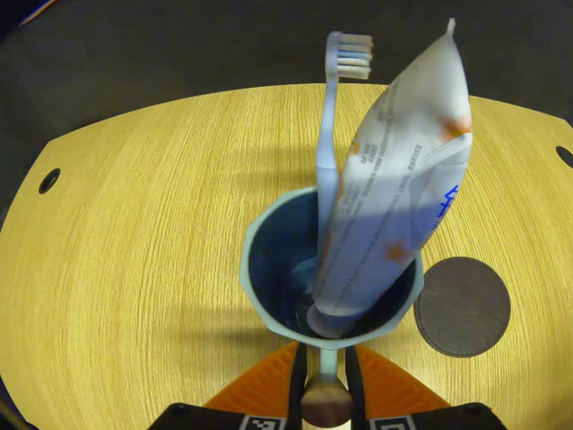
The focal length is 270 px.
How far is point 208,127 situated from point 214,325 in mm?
310

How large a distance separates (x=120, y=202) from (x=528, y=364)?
55.8cm

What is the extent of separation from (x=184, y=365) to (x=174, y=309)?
6.4cm

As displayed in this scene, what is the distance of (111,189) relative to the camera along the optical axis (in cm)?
34.1

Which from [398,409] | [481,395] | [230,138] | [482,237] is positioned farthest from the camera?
[230,138]

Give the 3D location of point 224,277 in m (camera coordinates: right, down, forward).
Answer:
(-0.062, 0.067, 0.248)

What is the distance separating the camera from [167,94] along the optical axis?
398mm

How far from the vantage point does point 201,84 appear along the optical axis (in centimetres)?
38.3

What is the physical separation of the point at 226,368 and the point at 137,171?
319 millimetres

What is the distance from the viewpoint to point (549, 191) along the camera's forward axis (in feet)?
0.901

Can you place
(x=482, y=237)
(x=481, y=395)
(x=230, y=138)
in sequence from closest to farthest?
(x=481, y=395) → (x=482, y=237) → (x=230, y=138)

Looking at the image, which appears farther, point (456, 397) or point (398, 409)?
point (456, 397)

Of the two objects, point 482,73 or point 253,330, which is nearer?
point 253,330

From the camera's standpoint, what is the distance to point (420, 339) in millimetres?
203

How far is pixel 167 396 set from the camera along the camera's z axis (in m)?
0.185

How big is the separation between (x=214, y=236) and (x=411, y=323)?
22.1 centimetres

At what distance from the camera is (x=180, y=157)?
13.84 inches

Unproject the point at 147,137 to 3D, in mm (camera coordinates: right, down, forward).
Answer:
(-238, -150, 392)

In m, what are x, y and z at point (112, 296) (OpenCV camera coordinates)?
(-0.207, 0.100, 0.252)

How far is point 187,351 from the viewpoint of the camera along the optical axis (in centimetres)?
21.1

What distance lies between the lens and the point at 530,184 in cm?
28.5

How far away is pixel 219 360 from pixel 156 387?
8.7cm

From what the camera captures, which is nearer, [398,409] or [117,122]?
[398,409]
